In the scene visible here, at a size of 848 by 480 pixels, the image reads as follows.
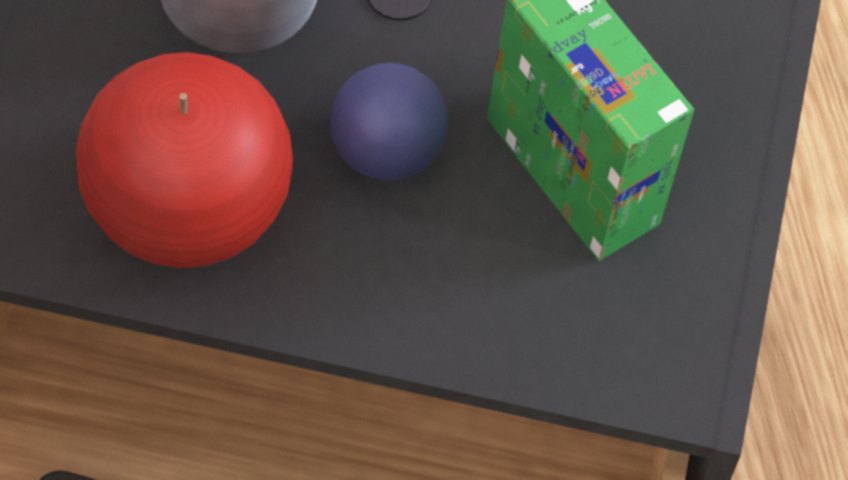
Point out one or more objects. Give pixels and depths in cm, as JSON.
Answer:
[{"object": "box", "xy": [588, 117], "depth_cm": 98.4}]

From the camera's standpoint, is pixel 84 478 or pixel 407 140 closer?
pixel 407 140

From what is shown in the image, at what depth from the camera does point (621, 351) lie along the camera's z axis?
102.8 centimetres

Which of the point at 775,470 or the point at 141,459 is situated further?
the point at 775,470

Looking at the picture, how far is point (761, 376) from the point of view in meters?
1.26

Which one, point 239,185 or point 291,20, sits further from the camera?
point 291,20

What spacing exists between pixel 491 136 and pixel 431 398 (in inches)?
4.64

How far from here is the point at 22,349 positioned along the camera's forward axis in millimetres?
1121

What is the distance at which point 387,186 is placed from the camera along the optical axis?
1052 mm

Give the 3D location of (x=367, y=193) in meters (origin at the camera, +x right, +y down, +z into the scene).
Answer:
(-0.021, -0.017, 1.050)

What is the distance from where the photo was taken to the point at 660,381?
1024 mm

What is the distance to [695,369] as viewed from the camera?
1.03 metres

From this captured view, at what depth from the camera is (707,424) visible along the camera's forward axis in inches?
40.04

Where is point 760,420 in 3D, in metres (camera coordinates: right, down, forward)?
(0.146, 0.078, 1.253)

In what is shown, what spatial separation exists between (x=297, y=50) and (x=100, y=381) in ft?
0.50

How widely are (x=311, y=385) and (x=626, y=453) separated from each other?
12.5cm

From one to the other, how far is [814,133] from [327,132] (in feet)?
1.10

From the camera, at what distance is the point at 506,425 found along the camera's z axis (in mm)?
1120
